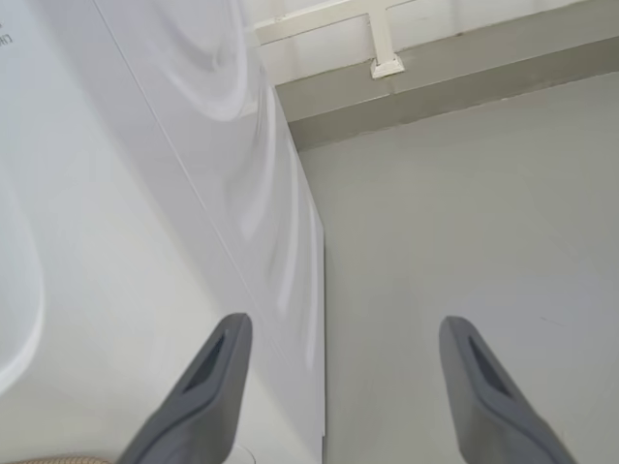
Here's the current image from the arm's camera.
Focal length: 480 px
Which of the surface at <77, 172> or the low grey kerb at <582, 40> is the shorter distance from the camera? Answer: the surface at <77, 172>
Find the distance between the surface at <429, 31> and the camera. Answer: about 110.7 centimetres
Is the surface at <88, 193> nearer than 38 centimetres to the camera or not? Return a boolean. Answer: true
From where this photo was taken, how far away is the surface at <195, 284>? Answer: about 30.2 centimetres
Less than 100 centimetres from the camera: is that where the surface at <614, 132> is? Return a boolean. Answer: true
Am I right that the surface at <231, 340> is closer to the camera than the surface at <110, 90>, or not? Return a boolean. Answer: true
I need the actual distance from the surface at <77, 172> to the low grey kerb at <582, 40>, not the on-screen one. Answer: about 97.3 centimetres
